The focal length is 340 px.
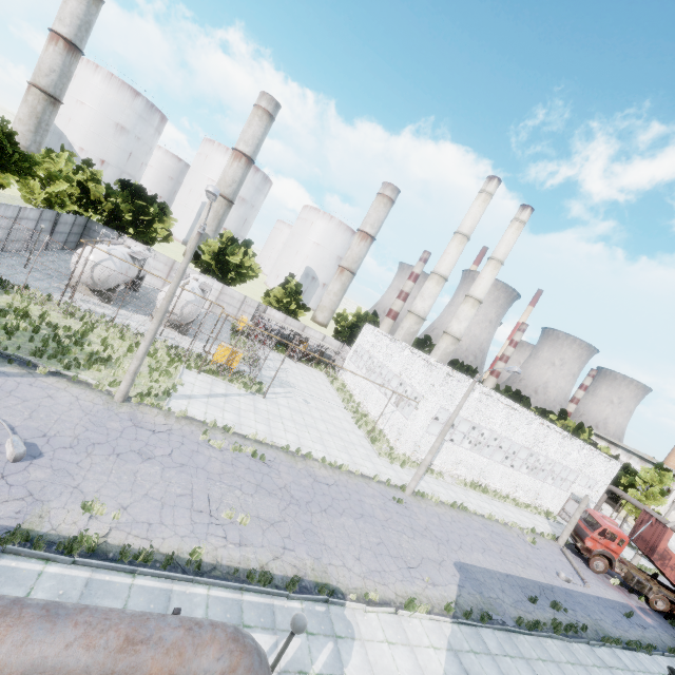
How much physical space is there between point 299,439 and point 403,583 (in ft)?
31.9

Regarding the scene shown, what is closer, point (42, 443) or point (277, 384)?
point (42, 443)

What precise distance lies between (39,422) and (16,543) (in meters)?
5.18

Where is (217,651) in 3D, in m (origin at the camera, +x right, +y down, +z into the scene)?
(-1.16, 3.05, 3.28)

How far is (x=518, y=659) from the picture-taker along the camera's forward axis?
13141 mm

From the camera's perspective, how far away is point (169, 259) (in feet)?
129

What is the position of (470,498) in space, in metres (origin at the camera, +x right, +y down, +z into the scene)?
(10.70, 12.90, 27.08)

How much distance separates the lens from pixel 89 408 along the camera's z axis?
46.0ft

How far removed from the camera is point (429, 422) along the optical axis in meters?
27.8

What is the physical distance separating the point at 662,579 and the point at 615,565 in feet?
51.2

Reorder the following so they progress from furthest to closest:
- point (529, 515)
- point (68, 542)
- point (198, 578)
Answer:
point (529, 515) → point (198, 578) → point (68, 542)

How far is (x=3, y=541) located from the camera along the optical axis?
7.97 meters

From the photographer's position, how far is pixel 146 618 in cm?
321

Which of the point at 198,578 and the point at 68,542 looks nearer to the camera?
the point at 68,542

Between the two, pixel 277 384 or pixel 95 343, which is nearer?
pixel 95 343

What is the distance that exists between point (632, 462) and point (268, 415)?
62.4 meters

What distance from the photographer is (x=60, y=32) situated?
65.4m

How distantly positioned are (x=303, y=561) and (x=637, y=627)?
78.4ft

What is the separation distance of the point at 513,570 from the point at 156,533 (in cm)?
1980

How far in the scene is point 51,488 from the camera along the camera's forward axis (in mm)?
9930

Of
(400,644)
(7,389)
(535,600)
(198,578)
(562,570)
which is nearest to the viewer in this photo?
(198,578)

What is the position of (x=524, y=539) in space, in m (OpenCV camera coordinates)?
(13.79, 14.88, 24.86)

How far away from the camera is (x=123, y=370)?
17781mm
